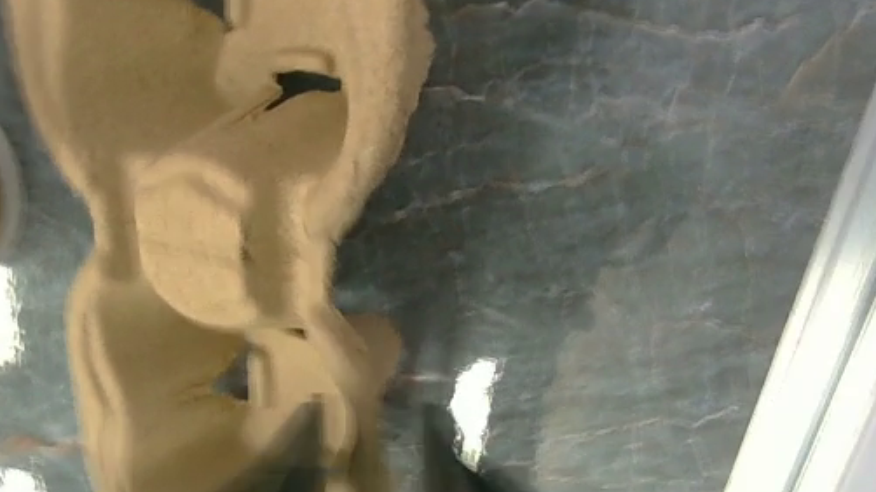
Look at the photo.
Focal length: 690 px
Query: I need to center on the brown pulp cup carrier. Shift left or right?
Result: Left, judging by the image.
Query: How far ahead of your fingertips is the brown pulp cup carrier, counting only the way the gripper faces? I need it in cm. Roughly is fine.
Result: 2 centimetres more.
